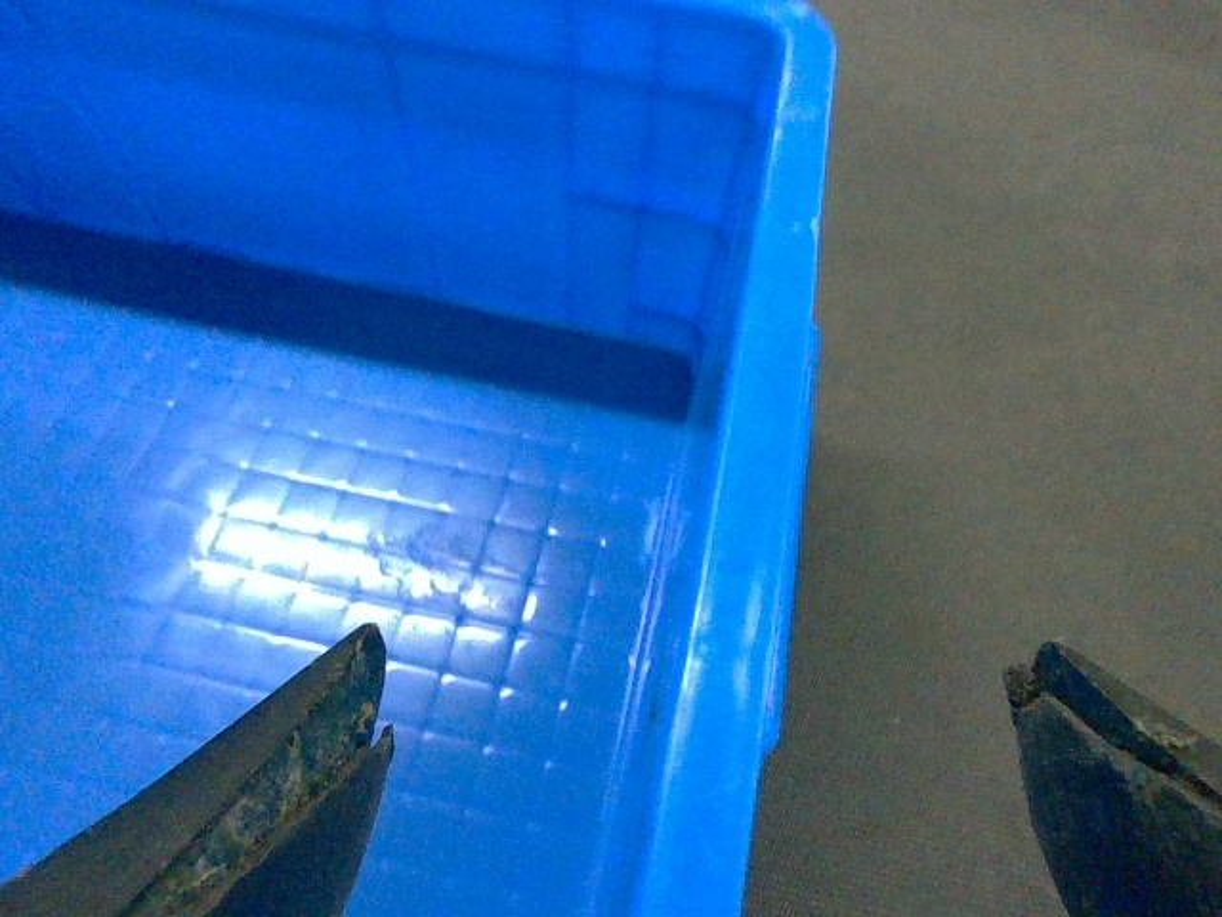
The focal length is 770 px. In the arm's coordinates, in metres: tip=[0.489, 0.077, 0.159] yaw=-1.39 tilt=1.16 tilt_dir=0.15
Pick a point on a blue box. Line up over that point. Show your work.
Blue box: pixel (405, 306)
Where the gripper would land: (665, 713)
Gap right in the image ≈ -0.102 m
Gap up in the image ≈ 0.231 m
Image right, in the arm's axes = (cos(yaw), sin(yaw)) = (cos(-1.39), sin(-1.39)) = (0.180, -0.984)
Image up, in the arm's axes = (-sin(yaw), cos(yaw)) = (0.984, 0.180)
Move = gap right × image right + gap up × image up = -0.102 × (0.180, -0.984) + 0.231 × (0.984, 0.180) = (0.209, 0.142) m
New position = tip + move = (0.489, 0.077) + (0.209, 0.142) = (0.698, 0.219) m
Length of the move = √(0.209² + 0.142²) = 0.253 m
Lined up to begin with (within 0.02 m)? 0.253 ≥ 0.02, so no
